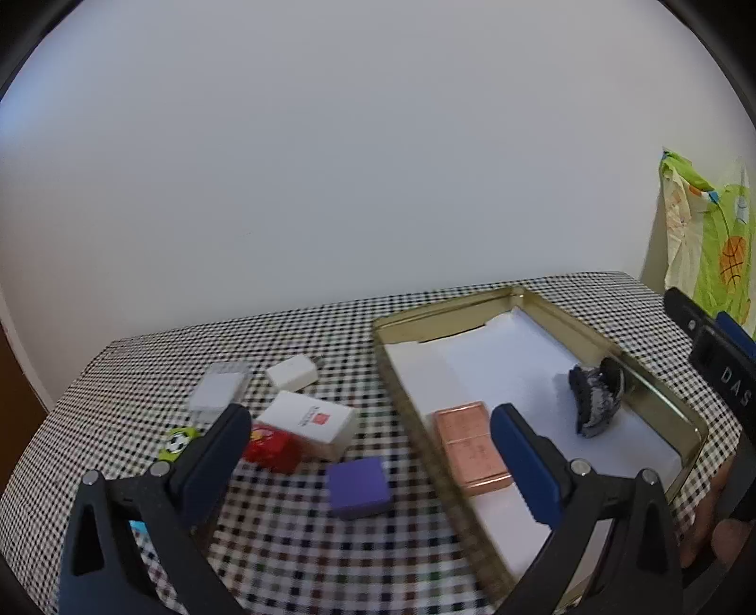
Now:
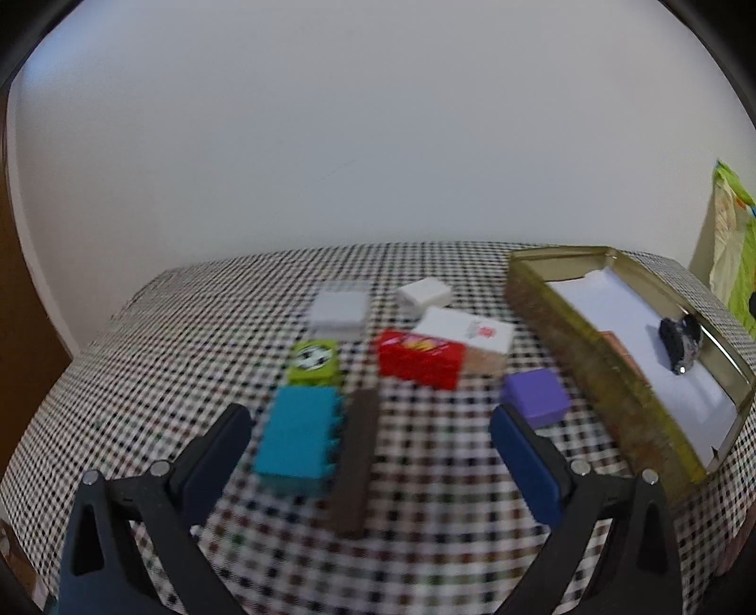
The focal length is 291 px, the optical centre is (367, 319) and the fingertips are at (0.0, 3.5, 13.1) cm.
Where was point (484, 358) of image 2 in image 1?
[313, 446]
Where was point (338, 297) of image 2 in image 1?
[218, 379]
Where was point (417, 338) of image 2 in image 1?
[253, 427]
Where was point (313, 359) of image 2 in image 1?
[176, 444]
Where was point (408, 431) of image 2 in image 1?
[243, 509]
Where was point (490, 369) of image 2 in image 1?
[323, 454]
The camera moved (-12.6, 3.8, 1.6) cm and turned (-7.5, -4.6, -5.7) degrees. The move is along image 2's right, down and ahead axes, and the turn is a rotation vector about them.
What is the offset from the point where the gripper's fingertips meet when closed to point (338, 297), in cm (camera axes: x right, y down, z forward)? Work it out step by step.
Same point in image 1: (218, 379)
Lens distortion: too large to triangulate
Depth ≈ 30.8 cm
Right of the camera = (x − centre x) × depth ÷ focal length = (338 − 367) × 30.8 ÷ 291 = -3.1 cm
Down from the camera = (y − centre y) × depth ÷ focal length = (297 − 319) × 30.8 ÷ 291 = -2.3 cm
Offset = (right, down, depth) − fingertips = (-3.1, -2.3, 30.8) − (0.0, 3.5, 13.1) = (-3.1, -5.8, 17.7) cm
Between the fingers? no
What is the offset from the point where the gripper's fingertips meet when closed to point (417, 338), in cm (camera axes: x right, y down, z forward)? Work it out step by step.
Same point in image 1: (253, 427)
Lens distortion: too large to triangulate
Depth ≈ 22.5 cm
Right of the camera = (x − centre x) × depth ÷ focal length = (417 − 367) × 22.5 ÷ 291 = 3.9 cm
Down from the camera = (y − centre y) × depth ÷ focal length = (338 − 319) × 22.5 ÷ 291 = 1.5 cm
Offset = (right, down, depth) − fingertips = (3.9, 1.5, 22.5) − (0.0, 3.5, 13.1) = (3.9, -2.0, 9.4) cm
Between the fingers? no
